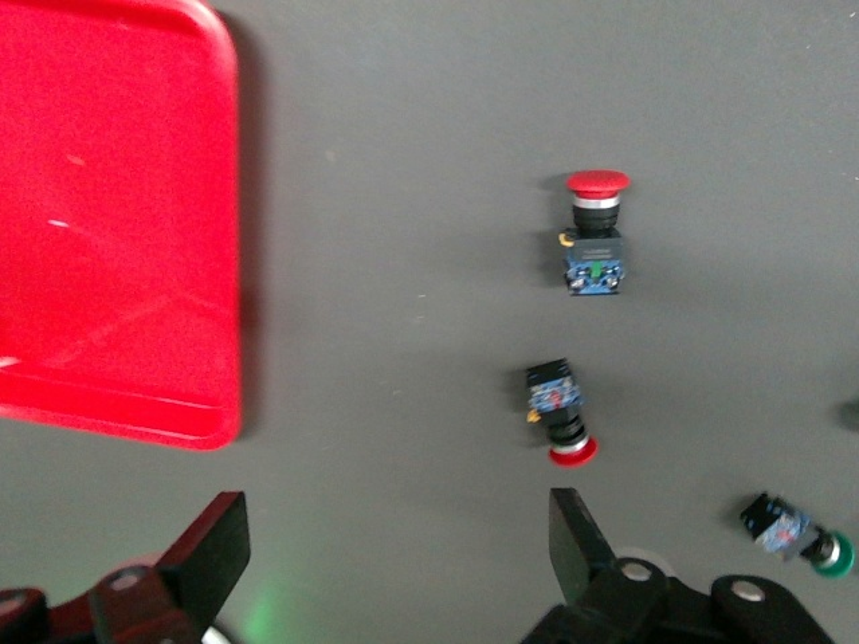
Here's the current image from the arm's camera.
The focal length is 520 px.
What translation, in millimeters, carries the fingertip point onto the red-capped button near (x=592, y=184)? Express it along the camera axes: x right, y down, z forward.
(107, -150, 153)

